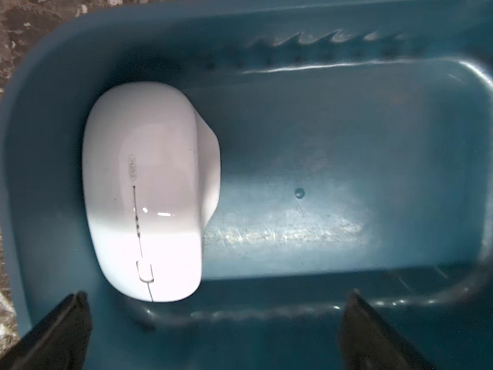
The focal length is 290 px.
Aligning the TCP with the white mouse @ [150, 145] requires a shift to the left.
To line the gripper up with the white mouse in its own frame, it must move 2.9cm up.
The fingertips would draw even with the white mouse after a forward move of 5.3cm.
